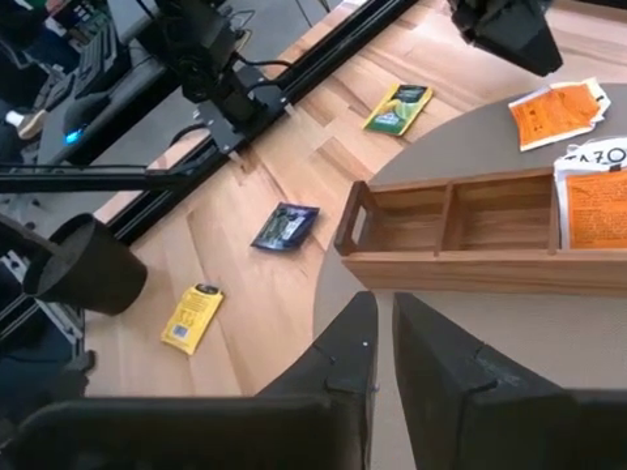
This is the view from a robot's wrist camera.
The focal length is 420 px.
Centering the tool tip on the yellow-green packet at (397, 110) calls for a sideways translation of 4.8 cm to the right.
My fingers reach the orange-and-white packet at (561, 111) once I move 17.8 cm to the right, 3.0 cm up and 29.3 cm forward.
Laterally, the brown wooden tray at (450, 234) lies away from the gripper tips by 6.7 cm to the right.
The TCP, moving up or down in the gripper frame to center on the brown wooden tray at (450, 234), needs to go 5.4 cm down.
